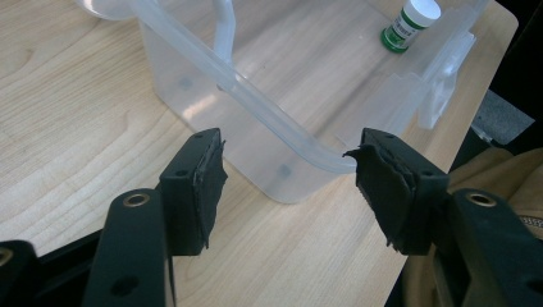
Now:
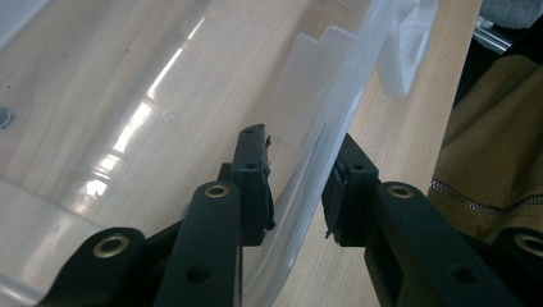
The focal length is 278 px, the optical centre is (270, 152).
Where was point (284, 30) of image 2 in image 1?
[355, 83]
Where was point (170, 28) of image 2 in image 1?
[289, 63]
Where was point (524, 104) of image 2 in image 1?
[504, 175]
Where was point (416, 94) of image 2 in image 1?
[432, 144]
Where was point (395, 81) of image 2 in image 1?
[427, 118]
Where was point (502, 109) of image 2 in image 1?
[489, 175]
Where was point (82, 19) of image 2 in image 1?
[240, 44]
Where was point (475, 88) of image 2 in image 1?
[472, 161]
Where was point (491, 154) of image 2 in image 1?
hidden
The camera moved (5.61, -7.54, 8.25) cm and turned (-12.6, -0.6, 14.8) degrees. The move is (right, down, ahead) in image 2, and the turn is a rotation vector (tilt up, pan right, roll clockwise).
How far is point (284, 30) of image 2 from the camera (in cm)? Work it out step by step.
Same point in image 1: (355, 83)
Lens distortion: small
With the camera's turn undone = (355, 83) rotated by (12.6, 0.6, -14.8) degrees = (335, -9)
Parallax in x = 335 - 284 = 51 px
Pixels from centre = 335 - 270 = 65 px
Depth = (focal length × move right - pixels from centre × move ahead) / parallax = (278 × 5.61 - 65 × 8.25) / 51 = (1559.58 - 536.25) / 51 = 1023.33 / 51 = 20.1 cm
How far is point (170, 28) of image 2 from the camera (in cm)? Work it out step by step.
Same point in image 1: (289, 63)
Lens distortion: small
With the camera's turn undone = (289, 63) rotated by (12.6, 0.6, -14.8) degrees = (260, -13)
Parallax in x = 260 - 170 = 90 px
Pixels from centre = 260 - 270 = -10 px
Depth = (focal length × move right - pixels from centre × move ahead) / parallax = (278 × 5.61 - (-10) × 8.25) / 90 = (1559.58 - (-82.5)) / 90 = 1642.08 / 90 = 18.2 cm
